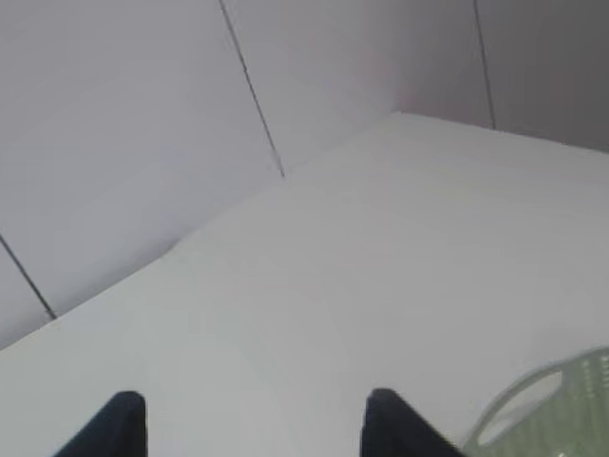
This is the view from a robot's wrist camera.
The lateral offset of the basket at column 580, row 421 from the gripper fingertips is 8.1 inches to the right.
Depth-wise, along the approach, the basket at column 580, row 421 lies in front of the fingers by 8.9 inches.
